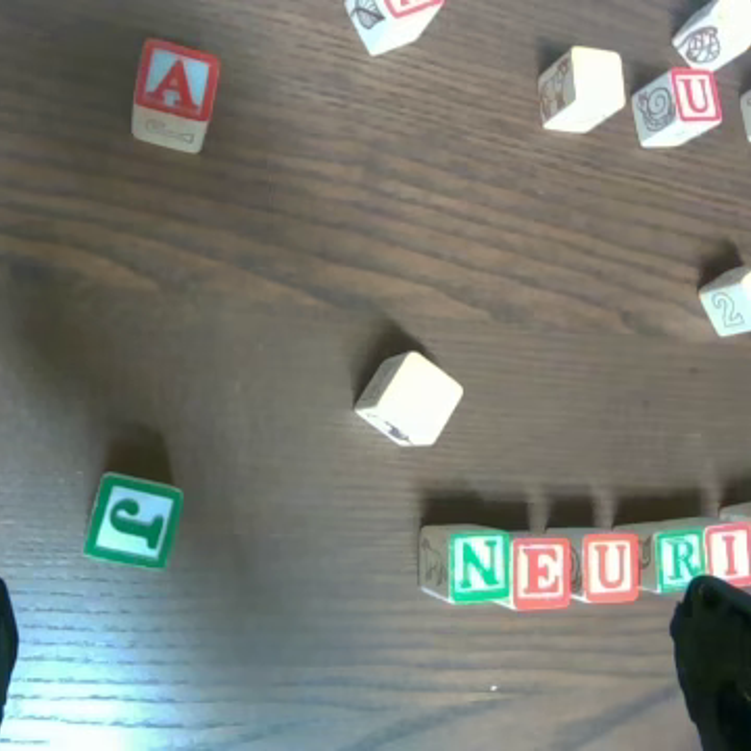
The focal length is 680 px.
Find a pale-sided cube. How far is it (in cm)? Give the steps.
Pixel: (580, 84)
Opposite edges: (582, 46), (582, 132)
Apparent size = 132 - 46 = 86 px
Physical size ≈ 4.1 cm
Depth = focal length · physical size / apparent size = 680 · 4.1 / 86 = 32.4 cm
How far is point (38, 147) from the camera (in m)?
0.280
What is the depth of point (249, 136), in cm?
31.0
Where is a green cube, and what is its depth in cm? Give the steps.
Pixel: (136, 510)
Opposite edges: (125, 562), (144, 481)
Apparent size = √((144 - 125)² + (562 - 481)²) = 83 px
Physical size ≈ 3.0 cm
Depth = focal length · physical size / apparent size = 680 · 3.0 / 83 = 24.6 cm
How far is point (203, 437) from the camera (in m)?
0.288
